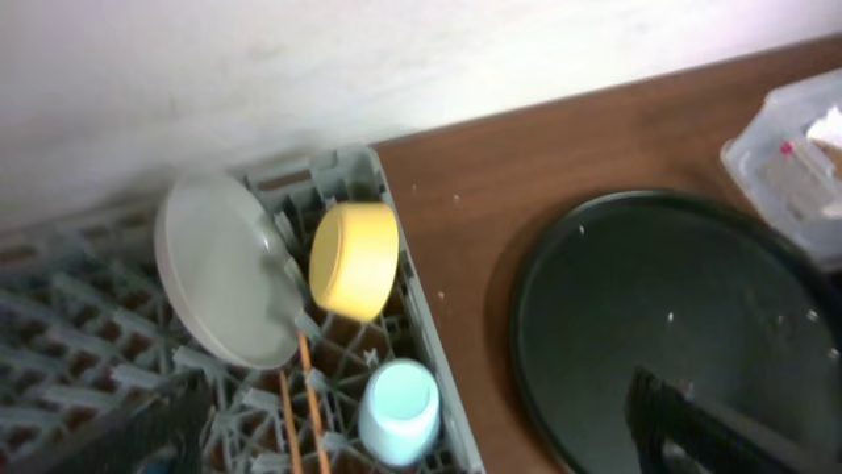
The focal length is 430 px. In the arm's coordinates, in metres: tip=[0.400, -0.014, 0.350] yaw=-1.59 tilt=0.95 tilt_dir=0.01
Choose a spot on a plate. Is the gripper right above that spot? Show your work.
Plate: pixel (225, 269)
Spot straight below the gripper: (430, 445)
Gap right in the image ~ -0.185 m
Gap up in the image ~ 0.139 m
Image right, in the arm's axes = (cos(yaw), sin(yaw)) = (cos(-1.59), sin(-1.59)) = (-0.019, -1.000)
Image up, in the arm's axes = (-sin(yaw), cos(yaw)) = (1.000, -0.019)
Move = gap right * image right + gap up * image up = -0.185 * (-0.019, -1.000) + 0.139 * (1.000, -0.019) = (0.143, 0.182) m
New position = tip + move = (0.400, -0.014) + (0.143, 0.182) = (0.543, 0.168) m
Distance to move = sqrt(0.143**2 + 0.182**2) = 0.231 m
Lined up (within 0.02 m)? 0.231 >= 0.02, so no
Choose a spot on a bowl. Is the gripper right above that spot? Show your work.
Bowl: pixel (351, 258)
Spot straight below the gripper: (430, 445)
Gap right in the image ~ -0.067 m
Gap up in the image ~ 0.141 m
Image right, in the arm's axes = (cos(yaw), sin(yaw)) = (cos(-1.59), sin(-1.59)) = (-0.019, -1.000)
Image up, in the arm's axes = (-sin(yaw), cos(yaw)) = (1.000, -0.019)
Move = gap right * image right + gap up * image up = -0.067 * (-0.019, -1.000) + 0.141 * (1.000, -0.019) = (0.142, 0.064) m
New position = tip + move = (0.400, -0.014) + (0.142, 0.064) = (0.542, 0.050) m
Distance to move = sqrt(0.142**2 + 0.064**2) = 0.156 m
Lined up (within 0.02 m)? 0.156 >= 0.02, so no
